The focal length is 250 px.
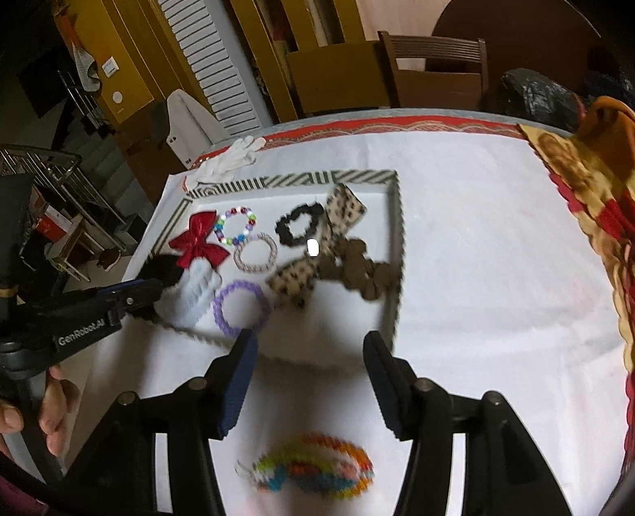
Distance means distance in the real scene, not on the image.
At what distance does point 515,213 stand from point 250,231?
355 millimetres

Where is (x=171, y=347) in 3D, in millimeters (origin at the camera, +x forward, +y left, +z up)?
(249, 174, -105)

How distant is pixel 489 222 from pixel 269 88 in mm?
971

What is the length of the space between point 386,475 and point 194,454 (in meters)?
0.175

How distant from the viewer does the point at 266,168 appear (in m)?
0.418

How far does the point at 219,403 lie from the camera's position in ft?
0.218

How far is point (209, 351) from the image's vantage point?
23.6 cm

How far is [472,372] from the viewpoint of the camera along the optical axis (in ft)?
0.550

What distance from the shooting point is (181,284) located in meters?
0.242

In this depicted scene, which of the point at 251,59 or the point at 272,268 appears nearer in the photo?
the point at 272,268

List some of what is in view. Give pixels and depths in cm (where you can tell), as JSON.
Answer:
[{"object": "rainbow beaded bracelet", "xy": [313, 464]}, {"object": "white bench", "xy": [483, 258], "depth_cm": 22.7}]

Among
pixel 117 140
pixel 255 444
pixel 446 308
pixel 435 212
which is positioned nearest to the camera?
pixel 255 444

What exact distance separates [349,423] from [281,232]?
0.729 feet

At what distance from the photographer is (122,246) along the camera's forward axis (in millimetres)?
1793

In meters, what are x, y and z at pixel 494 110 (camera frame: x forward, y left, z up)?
(0.599, -0.623, 0.526)

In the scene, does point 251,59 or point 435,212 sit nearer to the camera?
point 435,212

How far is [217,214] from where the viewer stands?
1.201 ft

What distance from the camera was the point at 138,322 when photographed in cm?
28.3
